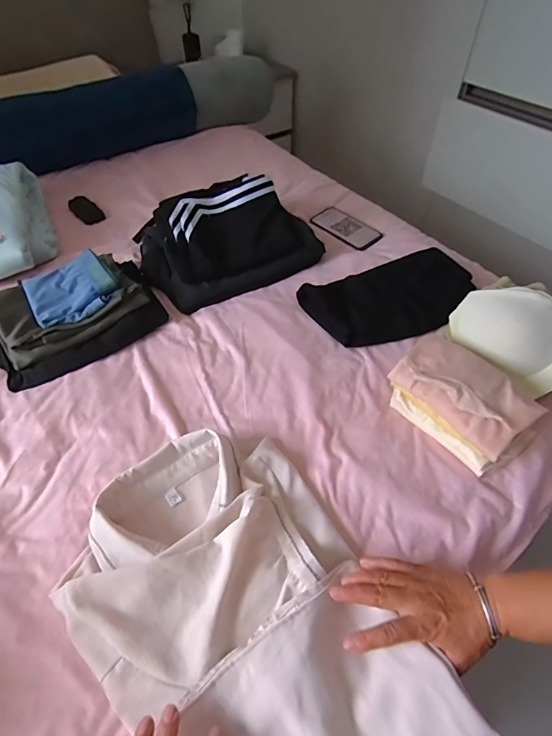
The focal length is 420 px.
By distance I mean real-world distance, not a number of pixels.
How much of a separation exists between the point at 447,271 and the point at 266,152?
2.253 ft

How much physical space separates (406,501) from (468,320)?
0.30 meters

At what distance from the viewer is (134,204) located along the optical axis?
1.03m

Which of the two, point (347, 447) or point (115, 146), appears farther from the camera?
point (115, 146)

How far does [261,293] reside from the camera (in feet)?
2.70

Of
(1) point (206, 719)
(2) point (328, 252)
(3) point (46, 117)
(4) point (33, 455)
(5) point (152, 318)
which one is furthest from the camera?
(3) point (46, 117)

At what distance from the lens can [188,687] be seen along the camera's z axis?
41.2 centimetres

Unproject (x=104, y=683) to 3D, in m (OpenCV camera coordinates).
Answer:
(-0.170, 0.312, 0.420)

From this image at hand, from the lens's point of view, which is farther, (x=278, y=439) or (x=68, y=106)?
(x=68, y=106)

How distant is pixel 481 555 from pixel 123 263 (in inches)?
31.68

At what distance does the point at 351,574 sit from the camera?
0.47 metres

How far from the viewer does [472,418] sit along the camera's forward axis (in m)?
0.57

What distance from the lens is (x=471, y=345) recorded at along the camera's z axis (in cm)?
67.6

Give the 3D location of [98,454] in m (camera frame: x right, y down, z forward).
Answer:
(-0.244, 0.119, 0.585)

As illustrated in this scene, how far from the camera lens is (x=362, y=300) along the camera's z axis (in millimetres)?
753

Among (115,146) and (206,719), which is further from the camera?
(115,146)

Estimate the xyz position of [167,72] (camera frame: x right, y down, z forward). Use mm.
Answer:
(-304, -829, 1192)

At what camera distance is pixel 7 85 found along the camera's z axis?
1.37 metres

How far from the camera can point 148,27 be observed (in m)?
1.62

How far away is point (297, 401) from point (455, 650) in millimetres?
356

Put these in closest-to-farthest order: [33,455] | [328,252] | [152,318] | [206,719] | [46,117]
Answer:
[206,719] → [33,455] → [152,318] → [328,252] → [46,117]

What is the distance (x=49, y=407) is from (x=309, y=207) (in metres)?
0.72

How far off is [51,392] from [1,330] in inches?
5.73
